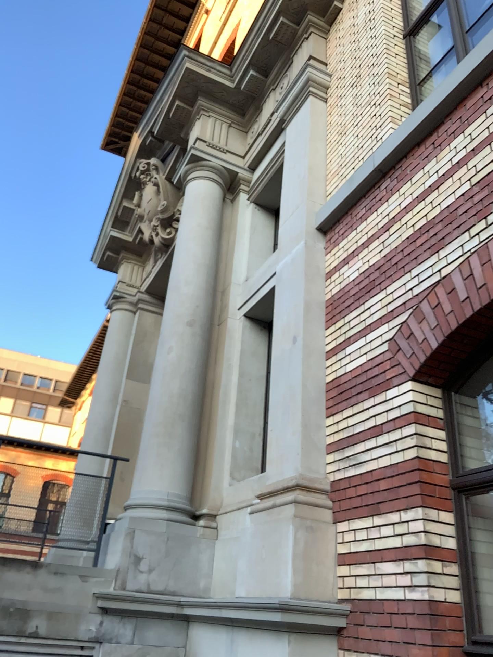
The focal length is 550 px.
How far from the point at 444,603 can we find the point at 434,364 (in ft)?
4.48

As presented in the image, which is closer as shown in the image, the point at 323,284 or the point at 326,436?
the point at 326,436

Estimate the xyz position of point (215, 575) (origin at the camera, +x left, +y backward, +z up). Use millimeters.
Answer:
(239, -4387, -2027)

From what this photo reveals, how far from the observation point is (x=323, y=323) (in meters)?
4.81

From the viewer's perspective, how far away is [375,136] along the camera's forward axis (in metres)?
4.89

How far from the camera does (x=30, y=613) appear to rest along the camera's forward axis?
4.31 metres

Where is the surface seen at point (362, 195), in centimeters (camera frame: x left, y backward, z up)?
(-102, -481, 111)

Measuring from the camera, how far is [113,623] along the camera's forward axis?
14.9 ft

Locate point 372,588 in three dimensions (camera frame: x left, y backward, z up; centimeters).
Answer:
(-78, -336, -163)

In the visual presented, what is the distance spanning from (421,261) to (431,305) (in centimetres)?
37

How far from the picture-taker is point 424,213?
152 inches

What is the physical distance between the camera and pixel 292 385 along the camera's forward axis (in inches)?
182

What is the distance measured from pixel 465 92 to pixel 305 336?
223 centimetres

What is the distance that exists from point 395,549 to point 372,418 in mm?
874

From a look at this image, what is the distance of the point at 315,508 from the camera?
3885 millimetres

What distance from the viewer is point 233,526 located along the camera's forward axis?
186 inches

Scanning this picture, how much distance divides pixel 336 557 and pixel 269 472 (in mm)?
961

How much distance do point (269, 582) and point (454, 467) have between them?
56.4 inches

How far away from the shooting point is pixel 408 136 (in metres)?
4.19
